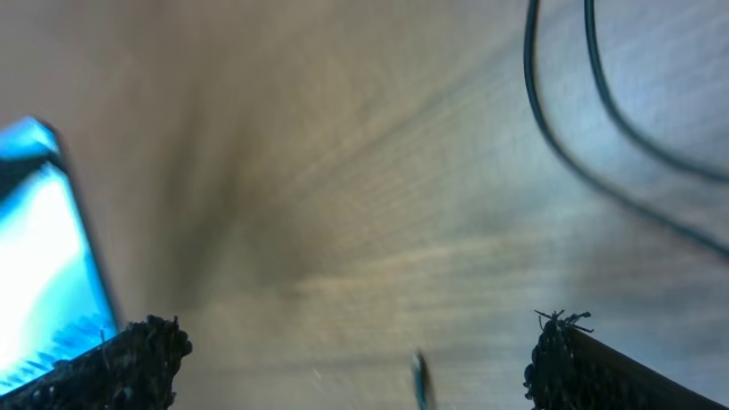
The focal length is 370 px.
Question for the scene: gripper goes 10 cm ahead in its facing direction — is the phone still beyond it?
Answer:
No
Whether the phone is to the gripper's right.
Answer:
No
